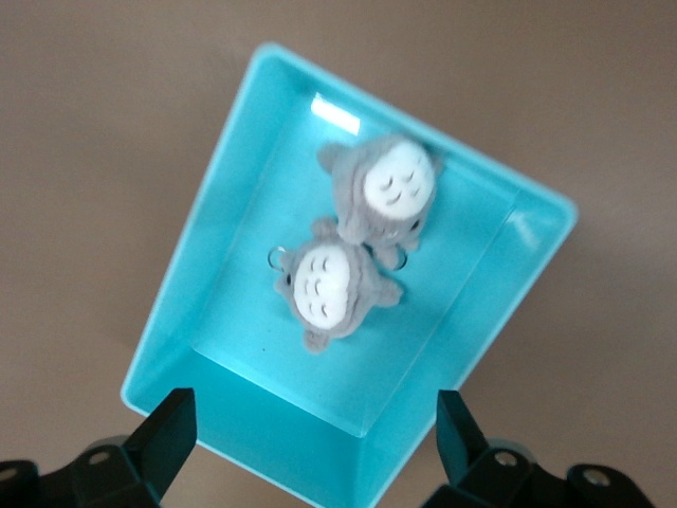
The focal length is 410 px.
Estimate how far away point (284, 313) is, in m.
0.424
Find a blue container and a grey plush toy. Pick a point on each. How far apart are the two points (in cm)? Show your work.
Blue container: at (330, 423), depth ≈ 44.8 cm
Grey plush toy: at (330, 285), depth ≈ 33.7 cm
Offset across the image ≈ 15.9 cm
Depth offset = 44.8 - 33.7 = 11.1 cm
Distance = sqrt(offset across the image^2 + depth offset^2) = sqrt(15.9^2 + 11.1^2) = 19.4 cm
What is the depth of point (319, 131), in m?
0.373
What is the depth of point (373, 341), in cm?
42.0
